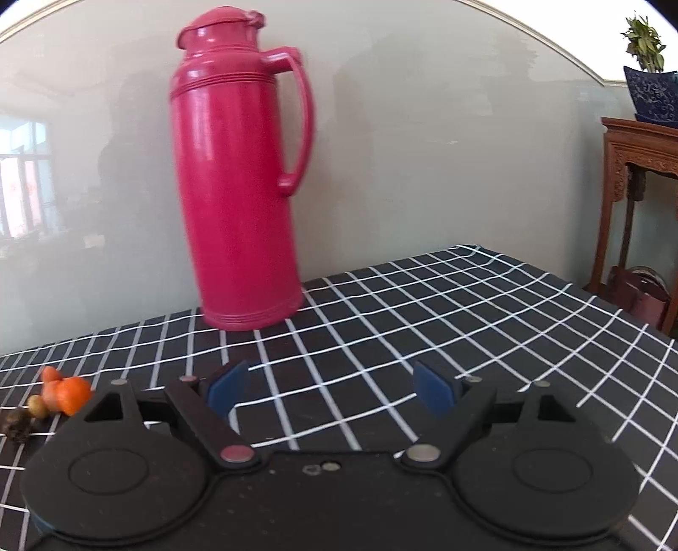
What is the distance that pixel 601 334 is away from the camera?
0.253 metres

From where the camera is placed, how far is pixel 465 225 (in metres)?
0.570

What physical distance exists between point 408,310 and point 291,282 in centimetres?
14.0

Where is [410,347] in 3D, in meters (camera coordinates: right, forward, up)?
(0.075, 0.294, -0.057)

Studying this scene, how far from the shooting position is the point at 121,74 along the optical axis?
285 millimetres

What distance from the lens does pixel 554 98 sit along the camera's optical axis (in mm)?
565

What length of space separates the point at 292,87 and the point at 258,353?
357 mm

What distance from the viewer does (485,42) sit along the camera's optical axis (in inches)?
17.77

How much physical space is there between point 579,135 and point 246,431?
42.20 inches

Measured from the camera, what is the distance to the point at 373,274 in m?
0.470

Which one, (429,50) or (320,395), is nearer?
(320,395)

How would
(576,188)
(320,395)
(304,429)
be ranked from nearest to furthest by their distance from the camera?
(304,429), (320,395), (576,188)

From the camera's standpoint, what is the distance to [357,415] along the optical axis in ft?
0.728

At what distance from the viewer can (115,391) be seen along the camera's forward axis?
0.074 m

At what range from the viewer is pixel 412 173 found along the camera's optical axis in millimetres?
496

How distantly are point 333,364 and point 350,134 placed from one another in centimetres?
34.2

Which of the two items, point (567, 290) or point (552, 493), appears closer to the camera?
point (552, 493)

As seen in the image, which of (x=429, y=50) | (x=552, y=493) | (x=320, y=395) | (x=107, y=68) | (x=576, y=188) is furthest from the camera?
(x=576, y=188)

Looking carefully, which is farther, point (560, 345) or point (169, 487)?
point (560, 345)

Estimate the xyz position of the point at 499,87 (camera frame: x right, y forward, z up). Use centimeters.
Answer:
(35.7, 49.9, 42.6)

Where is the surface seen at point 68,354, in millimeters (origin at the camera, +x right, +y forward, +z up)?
(-349, 302, -88)

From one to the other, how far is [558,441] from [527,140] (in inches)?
29.83

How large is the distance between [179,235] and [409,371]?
344 millimetres
